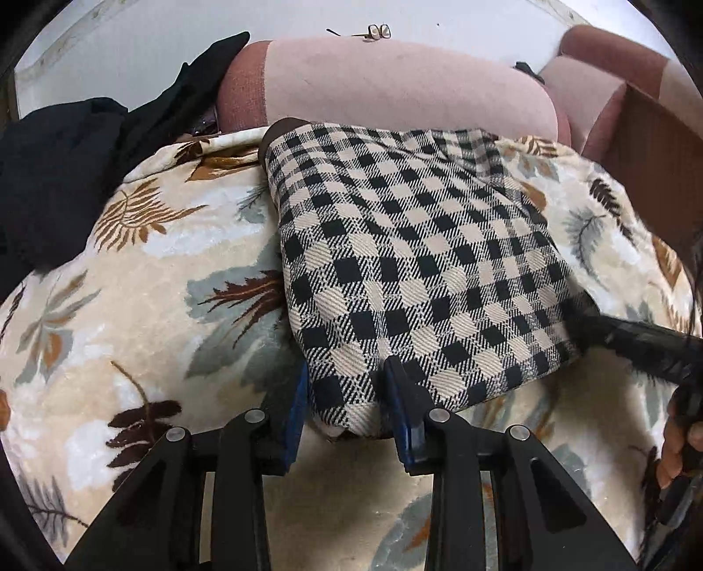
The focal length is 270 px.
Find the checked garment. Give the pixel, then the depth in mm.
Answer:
(421, 263), 152 mm

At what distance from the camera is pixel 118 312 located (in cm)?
15.9

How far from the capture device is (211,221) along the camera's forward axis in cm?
23.9

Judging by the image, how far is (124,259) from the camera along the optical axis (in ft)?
0.640

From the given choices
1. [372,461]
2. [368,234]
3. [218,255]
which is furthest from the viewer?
[218,255]

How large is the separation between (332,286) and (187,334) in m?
0.110

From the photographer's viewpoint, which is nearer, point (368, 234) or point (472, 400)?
point (472, 400)

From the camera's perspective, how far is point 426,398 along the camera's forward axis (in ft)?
0.291

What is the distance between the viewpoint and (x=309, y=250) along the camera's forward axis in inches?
5.76

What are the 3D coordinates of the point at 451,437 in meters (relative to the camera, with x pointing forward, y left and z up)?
(0.067, -0.030, -0.042)

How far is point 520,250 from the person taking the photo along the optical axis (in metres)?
0.165

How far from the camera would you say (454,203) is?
7.04 inches

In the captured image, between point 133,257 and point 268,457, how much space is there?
24.1cm

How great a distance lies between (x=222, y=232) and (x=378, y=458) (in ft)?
0.734

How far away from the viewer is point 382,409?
0.341ft

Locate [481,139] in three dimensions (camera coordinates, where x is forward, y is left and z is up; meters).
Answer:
(0.218, -0.135, 0.158)

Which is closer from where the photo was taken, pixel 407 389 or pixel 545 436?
pixel 407 389

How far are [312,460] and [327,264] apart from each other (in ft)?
0.334
